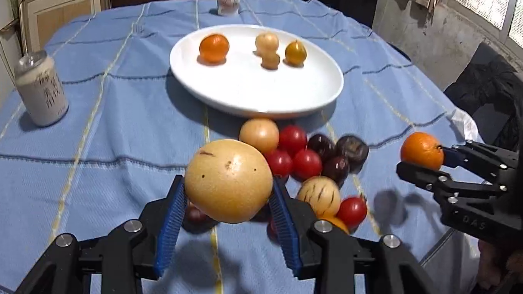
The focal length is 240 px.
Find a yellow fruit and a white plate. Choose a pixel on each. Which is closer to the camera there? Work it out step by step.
Yellow fruit: at (229, 180), depth ≈ 10.3 cm
White plate: at (323, 89), depth ≈ 32.4 cm
Comparison: 10.3 < 32.4
Answer: yellow fruit
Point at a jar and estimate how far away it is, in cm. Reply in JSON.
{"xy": [42, 89], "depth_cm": 22.8}
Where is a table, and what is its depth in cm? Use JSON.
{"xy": [108, 147], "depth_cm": 23.9}
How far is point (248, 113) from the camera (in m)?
0.25
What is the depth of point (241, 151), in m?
0.11
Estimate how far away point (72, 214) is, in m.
0.18
